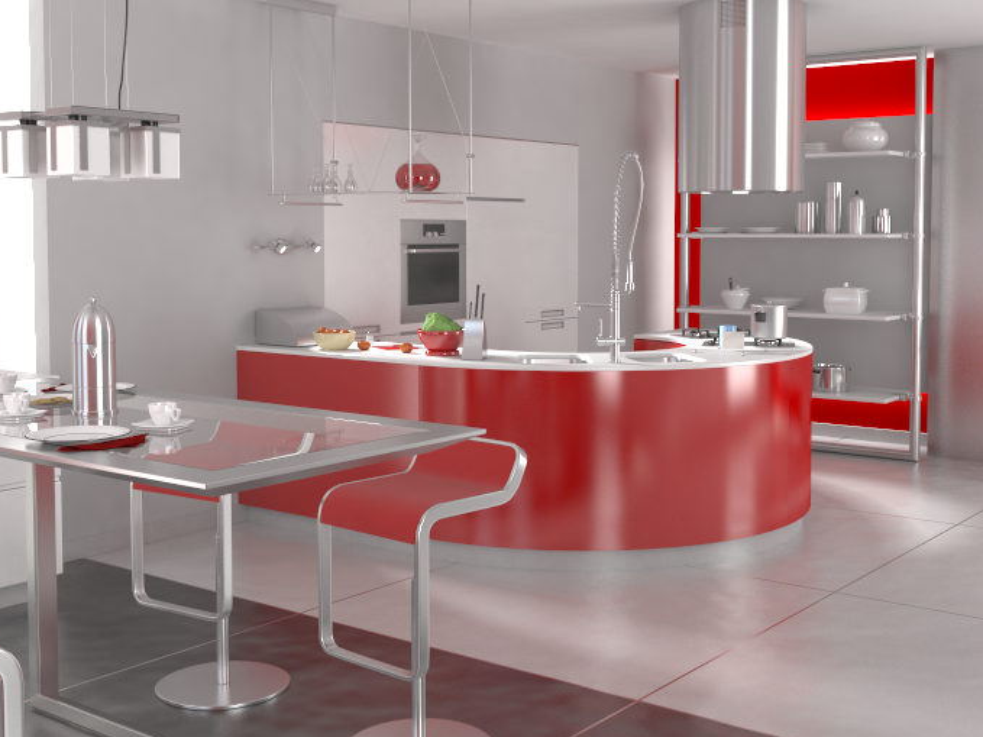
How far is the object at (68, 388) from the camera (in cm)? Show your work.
Endpoints: (43, 388), (134, 390)
Physical size ≈ 25.3 cm
Size in the image = sqrt((134 - 43)^2 + (390 - 388)^2) = 91 px
Focal length ≈ 1280 px
Distance = focal length * physical size / size in the image = 1280 * 25.3 / 91 = 355.9 cm
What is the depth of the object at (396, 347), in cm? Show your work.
Endpoints: (371, 345), (422, 348)
Physical size ≈ 24.9 cm
Size in the image = sqrt((422 - 371)^2 + (348 - 345)^2) = 51 px
Distance = focal length * physical size / size in the image = 1280 * 24.9 / 51 = 624.9 cm
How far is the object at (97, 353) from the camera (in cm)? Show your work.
Endpoints: (94, 299), (94, 418)
Physical size ≈ 29.4 cm
Size in the image = 418 - 299 = 119 px
Distance = focal length * physical size / size in the image = 1280 * 29.4 / 119 = 316.2 cm
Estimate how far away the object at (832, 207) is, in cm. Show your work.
Endpoints: (833, 181), (832, 233)
Physical size ≈ 33.7 cm
Size in the image = sqrt((833 - 832)^2 + (233 - 181)^2) = 52 px
Distance = focal length * physical size / size in the image = 1280 * 33.7 / 52 = 829.5 cm
